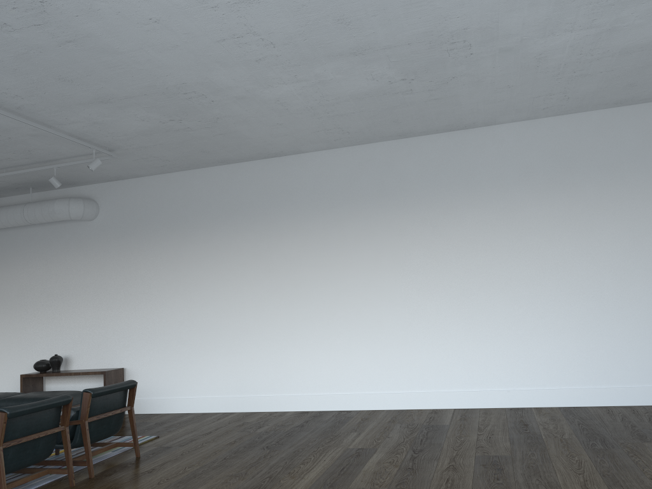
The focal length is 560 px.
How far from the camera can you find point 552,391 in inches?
242

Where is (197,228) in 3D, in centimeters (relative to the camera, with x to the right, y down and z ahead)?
(-172, -21, 757)

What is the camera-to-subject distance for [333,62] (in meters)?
4.63

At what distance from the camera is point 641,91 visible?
19.0 ft

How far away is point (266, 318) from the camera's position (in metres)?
7.18

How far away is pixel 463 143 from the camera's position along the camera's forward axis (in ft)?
21.9

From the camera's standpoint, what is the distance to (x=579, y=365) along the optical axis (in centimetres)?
612

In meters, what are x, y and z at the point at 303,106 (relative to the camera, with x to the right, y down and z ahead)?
(-0.22, -1.37, 5.60)

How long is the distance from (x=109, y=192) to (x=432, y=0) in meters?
5.76

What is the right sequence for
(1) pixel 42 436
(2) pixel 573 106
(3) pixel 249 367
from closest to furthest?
1. (1) pixel 42 436
2. (2) pixel 573 106
3. (3) pixel 249 367

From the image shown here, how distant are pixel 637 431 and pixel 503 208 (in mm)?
2678

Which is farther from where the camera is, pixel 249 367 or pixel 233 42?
pixel 249 367

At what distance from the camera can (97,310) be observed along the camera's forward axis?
7.90m

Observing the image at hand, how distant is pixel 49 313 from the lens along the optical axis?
8114 mm

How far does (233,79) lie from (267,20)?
3.33 ft

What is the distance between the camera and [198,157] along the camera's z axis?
7123 millimetres

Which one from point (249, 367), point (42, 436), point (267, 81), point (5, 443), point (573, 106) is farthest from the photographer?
point (249, 367)

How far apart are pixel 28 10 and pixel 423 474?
4.09 meters

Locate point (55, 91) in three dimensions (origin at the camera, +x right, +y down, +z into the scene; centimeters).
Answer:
(-232, -131, 484)

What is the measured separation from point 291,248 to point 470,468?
12.3 feet

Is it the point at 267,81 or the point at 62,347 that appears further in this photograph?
the point at 62,347

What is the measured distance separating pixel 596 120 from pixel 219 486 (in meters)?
5.38

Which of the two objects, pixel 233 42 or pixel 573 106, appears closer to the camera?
pixel 233 42
